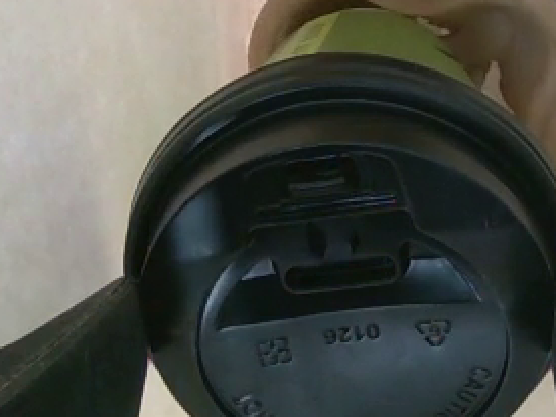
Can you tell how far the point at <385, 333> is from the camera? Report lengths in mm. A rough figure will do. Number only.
135
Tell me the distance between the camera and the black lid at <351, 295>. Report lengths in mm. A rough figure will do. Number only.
134
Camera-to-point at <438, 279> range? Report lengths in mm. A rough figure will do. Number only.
131
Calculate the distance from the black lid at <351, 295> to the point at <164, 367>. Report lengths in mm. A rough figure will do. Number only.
36
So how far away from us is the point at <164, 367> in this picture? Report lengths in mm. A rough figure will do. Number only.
144
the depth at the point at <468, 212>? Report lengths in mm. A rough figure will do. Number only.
127
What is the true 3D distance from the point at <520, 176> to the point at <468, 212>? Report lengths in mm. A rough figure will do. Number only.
14
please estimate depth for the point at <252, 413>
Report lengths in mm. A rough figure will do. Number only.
145
